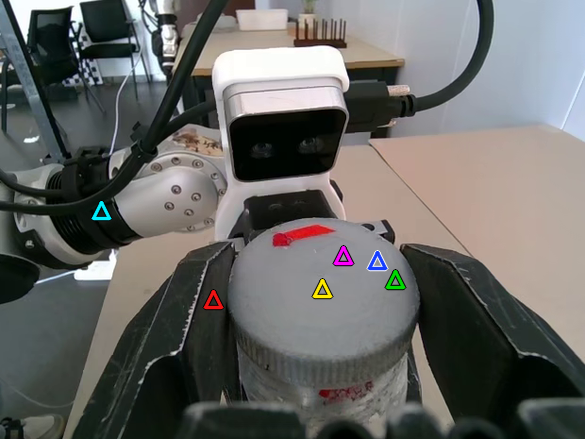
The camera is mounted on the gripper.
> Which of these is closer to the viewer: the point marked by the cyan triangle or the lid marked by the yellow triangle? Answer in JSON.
{"answer": "lid marked by the yellow triangle"}
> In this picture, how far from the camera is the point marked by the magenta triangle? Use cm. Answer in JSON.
{"answer_cm": 9.5}
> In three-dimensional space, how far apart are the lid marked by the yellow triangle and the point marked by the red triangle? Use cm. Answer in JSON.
{"answer_cm": 2.5}
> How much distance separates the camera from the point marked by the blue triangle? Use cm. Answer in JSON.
{"answer_cm": 9.4}
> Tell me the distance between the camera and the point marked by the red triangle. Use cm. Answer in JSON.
{"answer_cm": 7.8}
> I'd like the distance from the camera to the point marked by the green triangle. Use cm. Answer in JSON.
{"answer_cm": 8.9}
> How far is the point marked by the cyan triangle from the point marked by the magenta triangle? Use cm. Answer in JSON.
{"answer_cm": 17.8}
